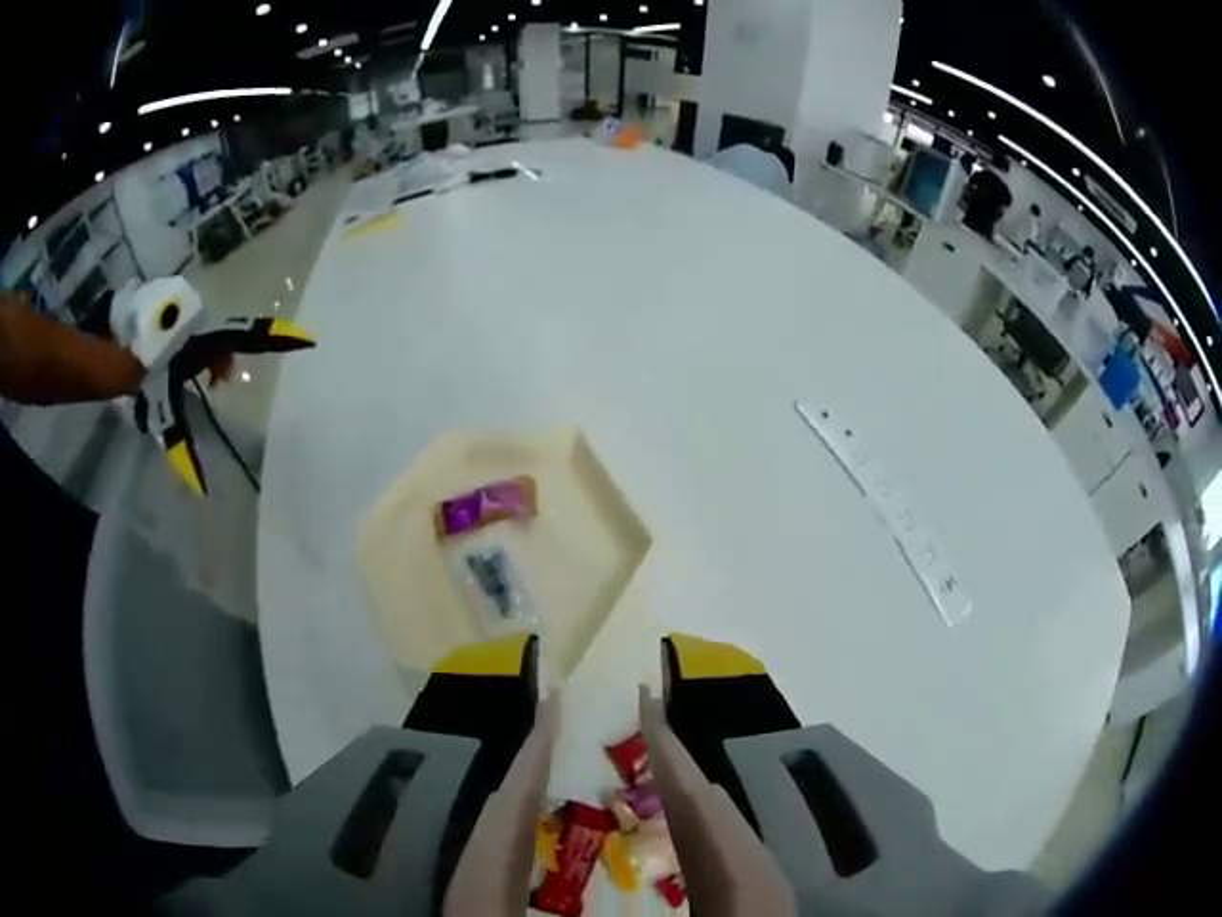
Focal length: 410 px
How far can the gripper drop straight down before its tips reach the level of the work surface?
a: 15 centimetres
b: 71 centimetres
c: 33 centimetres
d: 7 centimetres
a
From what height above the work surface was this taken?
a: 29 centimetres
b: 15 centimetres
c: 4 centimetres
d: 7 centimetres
a
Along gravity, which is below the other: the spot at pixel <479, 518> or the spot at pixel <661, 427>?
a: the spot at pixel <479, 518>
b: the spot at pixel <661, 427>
b
